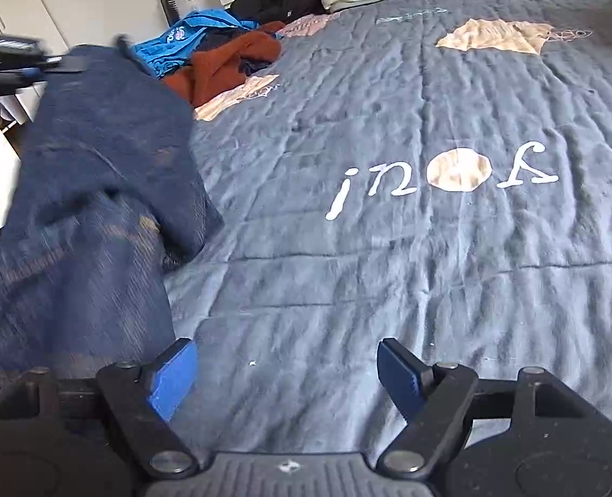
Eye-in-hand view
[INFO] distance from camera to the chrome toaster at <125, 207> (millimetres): not in view
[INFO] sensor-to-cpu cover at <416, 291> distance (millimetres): no cpu cover in view
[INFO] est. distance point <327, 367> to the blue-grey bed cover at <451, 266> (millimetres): 102
